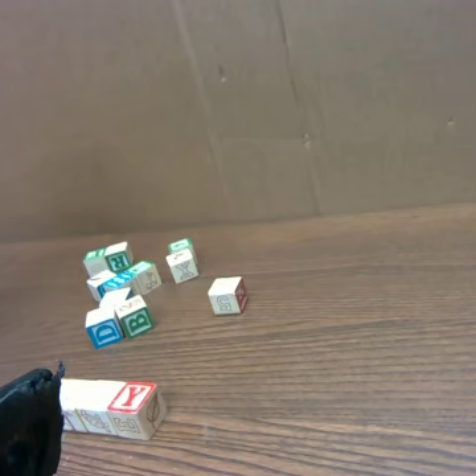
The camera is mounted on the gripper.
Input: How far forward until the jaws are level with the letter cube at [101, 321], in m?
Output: Roughly 0.300 meters ahead of the tips.
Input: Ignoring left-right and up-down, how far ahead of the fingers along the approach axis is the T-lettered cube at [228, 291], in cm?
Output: Close to 31.7 centimeters.
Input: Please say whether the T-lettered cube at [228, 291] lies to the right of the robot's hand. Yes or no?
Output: no
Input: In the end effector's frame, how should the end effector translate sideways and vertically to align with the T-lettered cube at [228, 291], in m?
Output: You'd move 0.065 meters to the left and 0.171 meters down.
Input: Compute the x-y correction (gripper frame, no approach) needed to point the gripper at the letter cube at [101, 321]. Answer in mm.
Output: Aligning the claw with the letter cube at [101, 321] in the gripper's frame takes 199 millimeters to the left and 199 millimeters down.
